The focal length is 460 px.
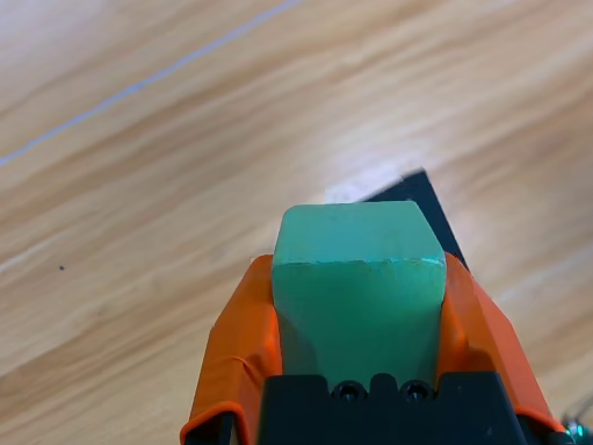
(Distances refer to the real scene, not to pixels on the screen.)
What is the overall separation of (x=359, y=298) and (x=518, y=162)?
0.311 metres

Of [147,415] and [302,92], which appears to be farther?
[147,415]

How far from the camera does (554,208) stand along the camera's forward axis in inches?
14.54

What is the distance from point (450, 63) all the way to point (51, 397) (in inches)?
16.72

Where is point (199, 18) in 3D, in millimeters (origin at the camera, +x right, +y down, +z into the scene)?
(-70, -147, 339)

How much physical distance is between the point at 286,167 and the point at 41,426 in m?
0.305

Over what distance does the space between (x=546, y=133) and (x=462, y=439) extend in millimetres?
357

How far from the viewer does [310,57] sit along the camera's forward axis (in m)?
0.345

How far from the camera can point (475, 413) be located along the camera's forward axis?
71mm

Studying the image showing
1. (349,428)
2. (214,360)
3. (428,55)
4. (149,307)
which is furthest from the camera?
(149,307)

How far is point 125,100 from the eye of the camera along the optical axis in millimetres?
348

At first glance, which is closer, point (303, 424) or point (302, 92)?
point (303, 424)

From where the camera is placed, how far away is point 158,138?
35.4cm

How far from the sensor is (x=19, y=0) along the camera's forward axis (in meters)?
0.335

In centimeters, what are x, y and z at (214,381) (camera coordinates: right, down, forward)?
(-1.7, 3.2, 9.2)

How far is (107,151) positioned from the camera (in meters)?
0.355

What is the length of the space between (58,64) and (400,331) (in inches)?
13.23

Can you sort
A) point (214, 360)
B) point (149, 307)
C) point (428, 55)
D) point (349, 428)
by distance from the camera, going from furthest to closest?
1. point (149, 307)
2. point (428, 55)
3. point (214, 360)
4. point (349, 428)

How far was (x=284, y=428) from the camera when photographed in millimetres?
71

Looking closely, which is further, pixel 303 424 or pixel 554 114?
pixel 554 114

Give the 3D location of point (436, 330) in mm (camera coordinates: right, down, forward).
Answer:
(35, 27, 110)

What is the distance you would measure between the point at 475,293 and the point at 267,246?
10.61 inches

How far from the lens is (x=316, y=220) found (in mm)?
125
